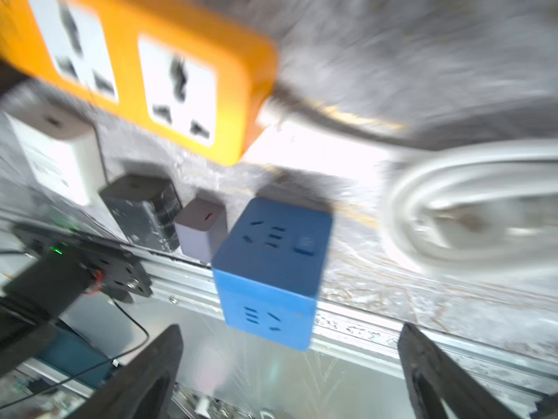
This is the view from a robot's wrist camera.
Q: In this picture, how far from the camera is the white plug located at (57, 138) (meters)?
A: 0.156 meters.
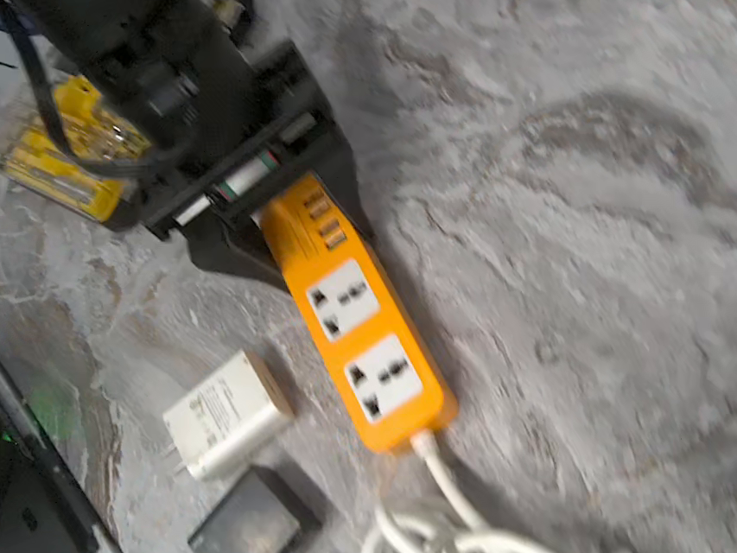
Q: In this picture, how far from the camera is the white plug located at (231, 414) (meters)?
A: 0.322 meters.
